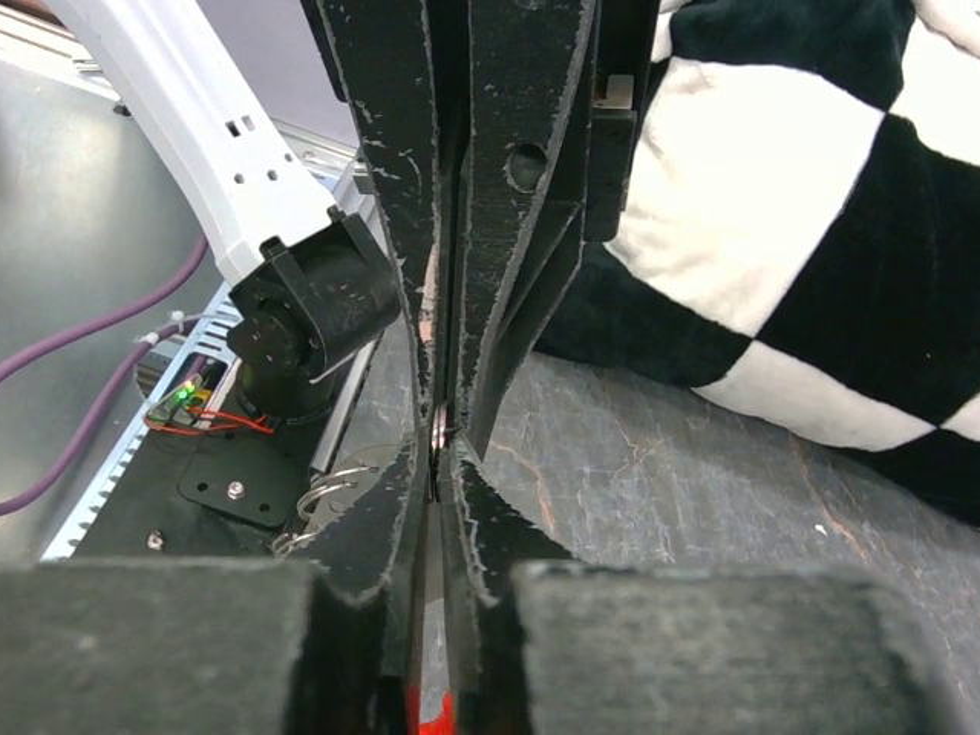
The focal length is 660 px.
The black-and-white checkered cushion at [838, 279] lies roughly 38.5cm from the fingertips.
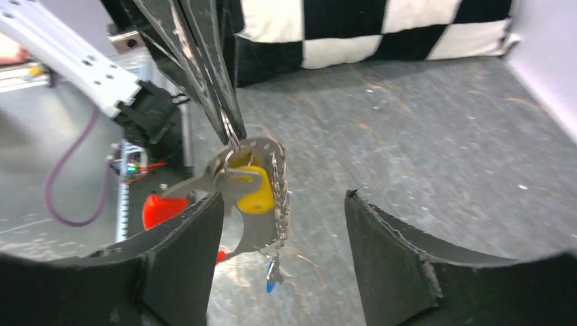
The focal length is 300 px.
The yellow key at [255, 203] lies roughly 2.1cm from the fingertips.
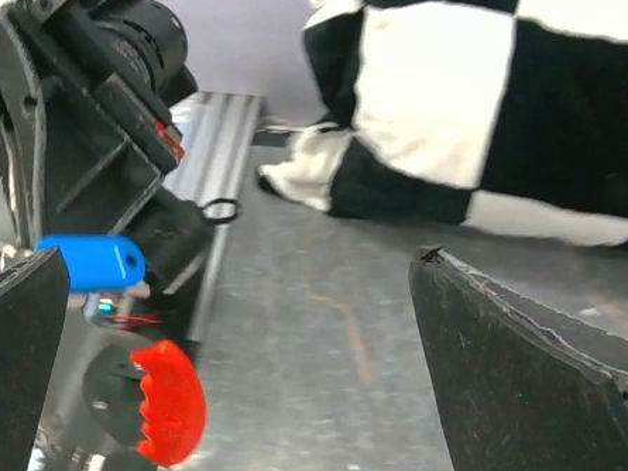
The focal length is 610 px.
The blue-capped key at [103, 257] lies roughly 9.8cm from the fingertips.
